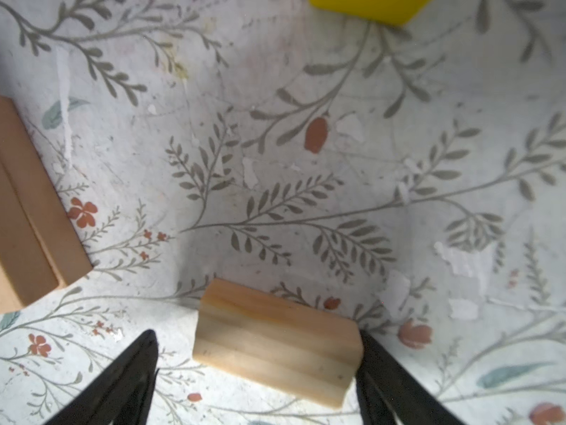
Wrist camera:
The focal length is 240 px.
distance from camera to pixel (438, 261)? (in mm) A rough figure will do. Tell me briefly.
The camera is 90 mm from pixel (438, 261).
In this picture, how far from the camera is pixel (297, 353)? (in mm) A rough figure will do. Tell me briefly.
87 mm, roughly.
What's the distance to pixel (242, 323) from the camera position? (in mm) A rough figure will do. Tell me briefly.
Close to 85 mm.
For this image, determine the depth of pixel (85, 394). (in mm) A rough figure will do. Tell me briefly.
Estimated at 57 mm.
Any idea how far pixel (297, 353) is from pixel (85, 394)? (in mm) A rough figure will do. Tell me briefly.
approx 64 mm
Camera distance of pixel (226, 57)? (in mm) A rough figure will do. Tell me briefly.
Estimated at 75 mm.
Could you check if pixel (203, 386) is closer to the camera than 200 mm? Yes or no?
yes
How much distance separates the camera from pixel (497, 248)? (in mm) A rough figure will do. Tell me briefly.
Pixel (497, 248) sits about 87 mm away.
